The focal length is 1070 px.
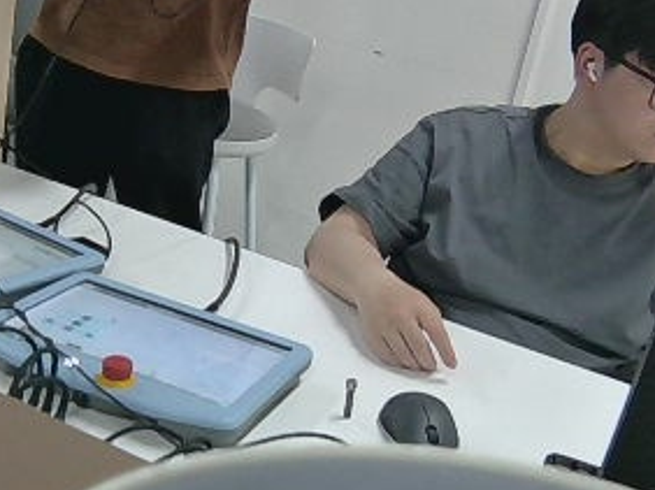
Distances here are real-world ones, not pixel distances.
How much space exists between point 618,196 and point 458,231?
21.9cm

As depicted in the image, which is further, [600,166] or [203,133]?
[203,133]

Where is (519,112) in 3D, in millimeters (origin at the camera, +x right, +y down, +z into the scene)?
(279, -193, 1592)

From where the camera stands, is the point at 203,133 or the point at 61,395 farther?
the point at 203,133

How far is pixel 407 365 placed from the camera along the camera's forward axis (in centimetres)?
120.9

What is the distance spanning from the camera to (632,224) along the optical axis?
147.2 centimetres

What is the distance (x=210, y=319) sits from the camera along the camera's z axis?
45.73 inches

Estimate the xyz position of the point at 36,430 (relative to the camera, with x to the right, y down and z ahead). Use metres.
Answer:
(-0.207, 0.132, 0.751)

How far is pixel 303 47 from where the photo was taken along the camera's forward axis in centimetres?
230.3

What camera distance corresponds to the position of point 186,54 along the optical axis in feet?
6.136

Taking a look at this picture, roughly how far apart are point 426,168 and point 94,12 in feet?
2.286

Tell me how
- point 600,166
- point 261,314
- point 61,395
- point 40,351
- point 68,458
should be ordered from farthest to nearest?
point 600,166 > point 261,314 > point 40,351 > point 61,395 > point 68,458

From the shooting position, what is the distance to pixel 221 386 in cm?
103.1

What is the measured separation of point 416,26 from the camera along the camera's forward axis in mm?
2575

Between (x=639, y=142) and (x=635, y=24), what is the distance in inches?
6.07

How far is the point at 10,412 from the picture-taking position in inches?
30.21

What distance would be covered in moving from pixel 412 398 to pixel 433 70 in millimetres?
1622

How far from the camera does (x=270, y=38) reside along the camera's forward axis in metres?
2.343

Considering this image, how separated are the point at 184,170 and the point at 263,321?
2.460ft

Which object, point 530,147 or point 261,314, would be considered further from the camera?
point 530,147

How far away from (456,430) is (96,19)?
111.9 centimetres

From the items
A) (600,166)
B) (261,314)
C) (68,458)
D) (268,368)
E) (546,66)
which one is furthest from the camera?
(546,66)

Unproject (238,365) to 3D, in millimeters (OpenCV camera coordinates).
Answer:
(-91, 122, 1081)
